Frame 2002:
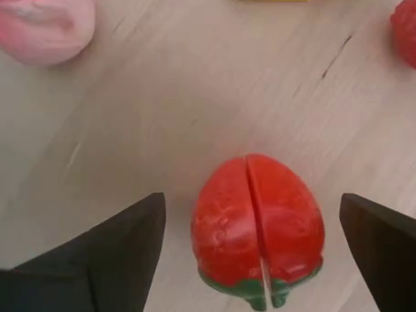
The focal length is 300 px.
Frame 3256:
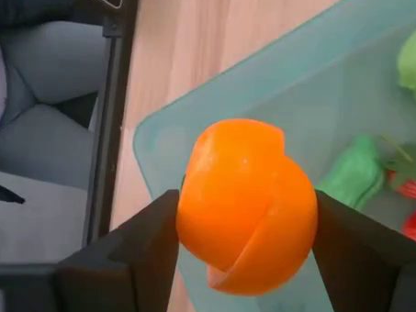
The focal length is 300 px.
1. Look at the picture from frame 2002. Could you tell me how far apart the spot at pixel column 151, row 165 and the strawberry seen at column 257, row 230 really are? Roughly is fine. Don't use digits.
five centimetres
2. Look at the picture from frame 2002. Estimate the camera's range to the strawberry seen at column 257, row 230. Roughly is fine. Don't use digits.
eight centimetres
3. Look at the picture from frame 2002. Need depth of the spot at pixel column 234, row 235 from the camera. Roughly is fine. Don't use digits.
nine centimetres
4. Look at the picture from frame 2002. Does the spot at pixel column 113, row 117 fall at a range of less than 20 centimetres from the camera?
yes
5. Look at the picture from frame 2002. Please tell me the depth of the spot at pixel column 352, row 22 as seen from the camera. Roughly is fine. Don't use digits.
eleven centimetres
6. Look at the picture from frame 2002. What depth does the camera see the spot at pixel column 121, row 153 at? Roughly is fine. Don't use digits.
eleven centimetres
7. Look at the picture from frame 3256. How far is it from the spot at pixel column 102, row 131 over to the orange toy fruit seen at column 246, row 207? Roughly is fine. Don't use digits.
twenty-three centimetres
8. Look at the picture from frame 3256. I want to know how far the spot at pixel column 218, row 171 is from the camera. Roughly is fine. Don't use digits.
nine centimetres
